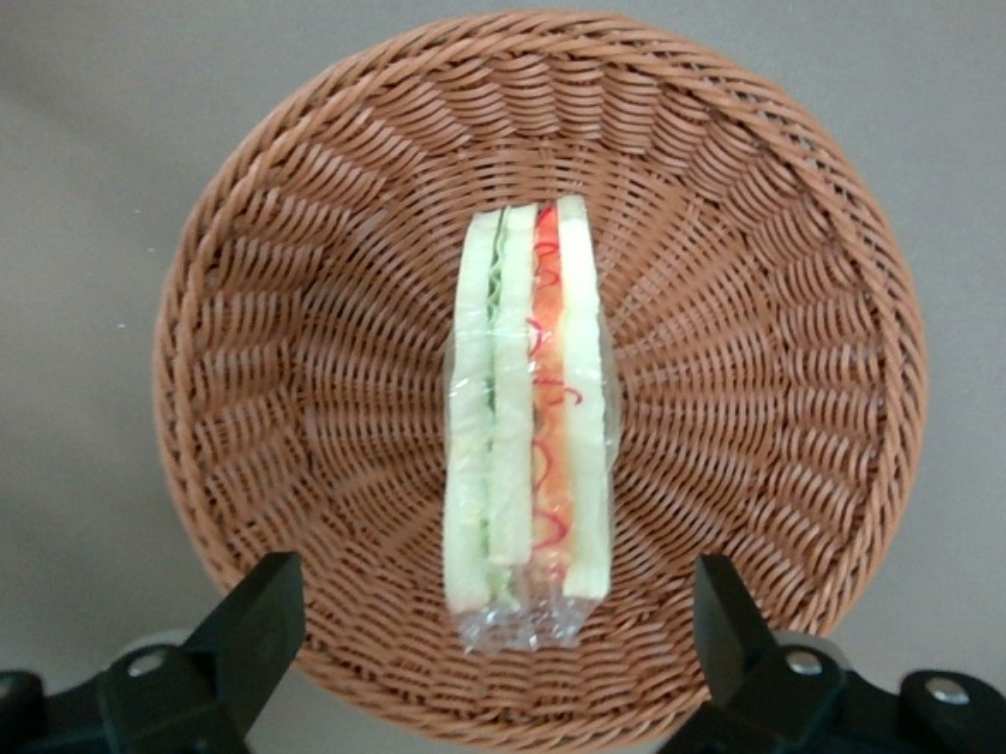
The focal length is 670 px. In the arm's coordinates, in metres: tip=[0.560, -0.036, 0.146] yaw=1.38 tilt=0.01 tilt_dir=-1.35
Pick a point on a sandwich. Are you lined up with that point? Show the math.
Sandwich: at (526, 403)
Where the gripper would land: (509, 527)
Gap right in the picture: about 0.004 m
Gap up in the picture: about 0.028 m
Picture right, in the arm's axes = (cos(yaw), sin(yaw)) = (cos(1.38), sin(1.38)) = (0.190, 0.982)
Picture up, in the arm's axes = (-sin(yaw), cos(yaw)) = (-0.982, 0.190)
Move = gap right * picture right + gap up * picture up = 0.004 * (0.190, 0.982) + 0.028 * (-0.982, 0.190) = (-0.027, 0.009) m
New position = tip + move = (0.560, -0.036) + (-0.027, 0.009) = (0.533, -0.027) m
Length of the move = sqrt((-0.027)^2 + 0.009^2) = 0.028 m
Lined up (within 0.02 m)? 0.028 >= 0.02, so no
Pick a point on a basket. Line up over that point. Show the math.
Basket: at (780, 360)
Where the gripper would land: (509, 527)
Gap right in the picture: about 0.111 m
Gap up in the picture: about 0.025 m
Picture right, in the arm's axes = (cos(yaw), sin(yaw)) = (cos(1.38), sin(1.38)) = (0.190, 0.982)
Picture up, in the arm's axes = (-sin(yaw), cos(yaw)) = (-0.982, 0.190)
Move = gap right * picture right + gap up * picture up = 0.111 * (0.190, 0.982) + 0.025 * (-0.982, 0.190) = (-0.003, 0.114) m
New position = tip + move = (0.560, -0.036) + (-0.003, 0.114) = (0.557, 0.078) m
Length of the move = sqrt((-0.003)^2 + 0.114^2) = 0.114 m
Lined up already (within 0.02 m)? 0.114 >= 0.02, so no
